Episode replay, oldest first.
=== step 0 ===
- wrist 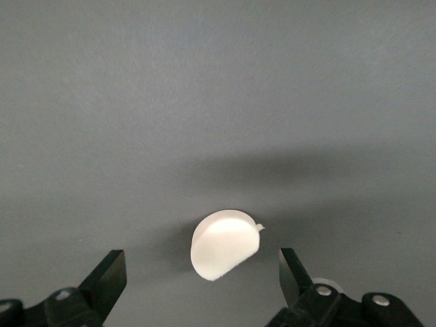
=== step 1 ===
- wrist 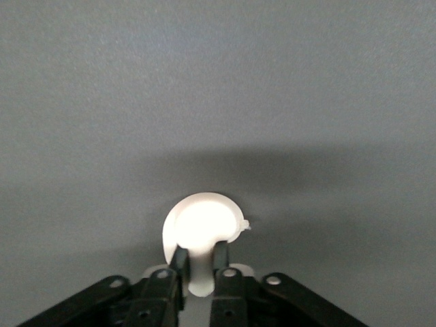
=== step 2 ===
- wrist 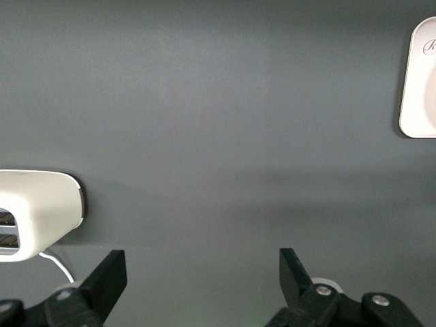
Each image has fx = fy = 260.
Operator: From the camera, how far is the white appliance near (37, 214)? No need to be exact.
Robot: 46 centimetres
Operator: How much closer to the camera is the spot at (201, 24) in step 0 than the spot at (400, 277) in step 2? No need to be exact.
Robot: 38 centimetres
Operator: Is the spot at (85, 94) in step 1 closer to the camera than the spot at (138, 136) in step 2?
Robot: yes
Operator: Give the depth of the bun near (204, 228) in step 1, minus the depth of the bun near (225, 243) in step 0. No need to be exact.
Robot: -8 centimetres
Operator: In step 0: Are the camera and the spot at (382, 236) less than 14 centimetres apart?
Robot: no
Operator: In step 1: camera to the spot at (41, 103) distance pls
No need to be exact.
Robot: 16 centimetres
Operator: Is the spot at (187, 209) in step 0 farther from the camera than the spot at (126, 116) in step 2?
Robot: no
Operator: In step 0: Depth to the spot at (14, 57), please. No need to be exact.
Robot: 22 centimetres
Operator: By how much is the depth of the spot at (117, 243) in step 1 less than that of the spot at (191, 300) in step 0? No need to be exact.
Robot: 8 centimetres
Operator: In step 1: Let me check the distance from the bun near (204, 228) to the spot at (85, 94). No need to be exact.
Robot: 11 centimetres
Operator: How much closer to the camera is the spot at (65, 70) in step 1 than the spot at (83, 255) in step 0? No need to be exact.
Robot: 10 centimetres
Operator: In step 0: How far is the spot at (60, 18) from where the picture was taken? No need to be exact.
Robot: 22 centimetres
